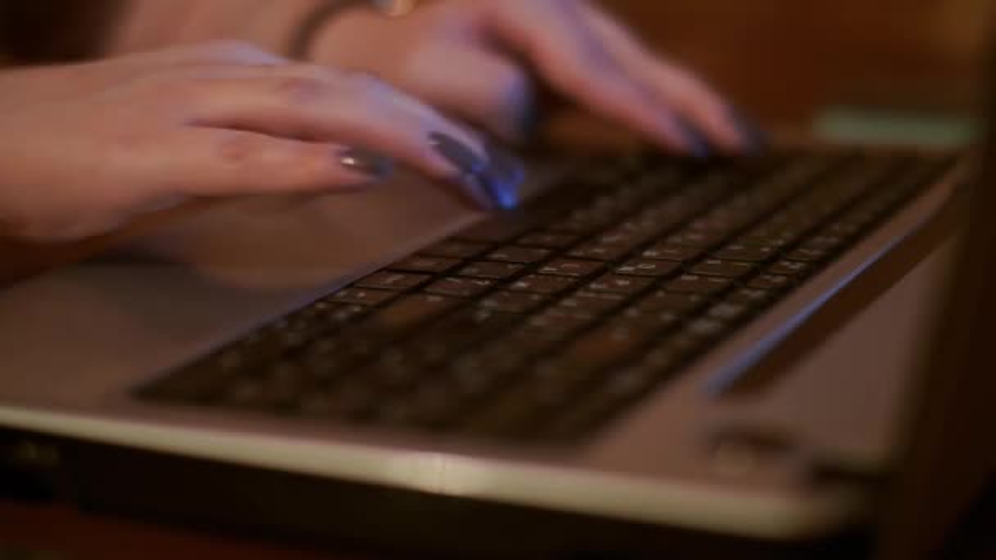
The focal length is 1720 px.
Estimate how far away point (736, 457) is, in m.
0.35
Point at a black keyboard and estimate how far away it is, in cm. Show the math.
Location: (564, 297)
Edge pixels: (144, 395), (950, 166)
Size in pixels = sqrt((950 - 144)^2 + (395 - 166)^2) = 838 px
True size: about 21.0 cm
Depth = focal length * true size / size in pixels = 1720 * 21.0 / 838 = 43.1 cm
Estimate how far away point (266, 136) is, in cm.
46.4
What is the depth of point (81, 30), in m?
0.63
